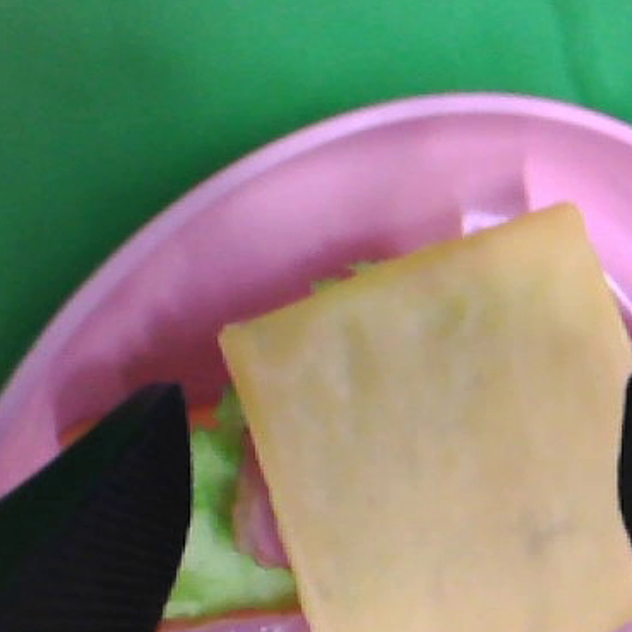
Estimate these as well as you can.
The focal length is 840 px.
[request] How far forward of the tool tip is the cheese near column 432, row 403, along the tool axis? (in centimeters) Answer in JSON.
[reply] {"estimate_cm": 3.6}
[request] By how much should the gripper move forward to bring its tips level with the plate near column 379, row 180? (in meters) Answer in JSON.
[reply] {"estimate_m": 0.064}
